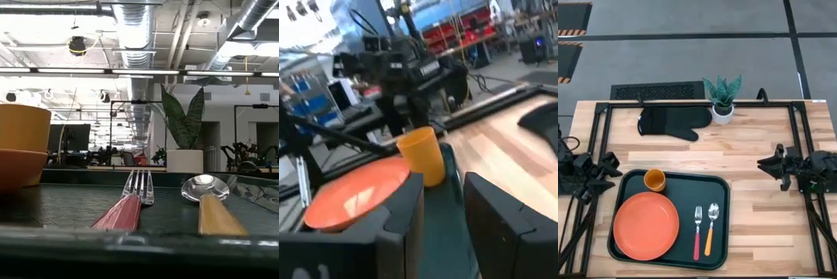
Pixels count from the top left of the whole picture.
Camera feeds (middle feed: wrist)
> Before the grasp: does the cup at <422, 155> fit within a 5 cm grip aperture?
no
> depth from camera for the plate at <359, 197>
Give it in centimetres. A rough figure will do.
58
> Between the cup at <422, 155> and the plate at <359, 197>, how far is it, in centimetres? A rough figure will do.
21
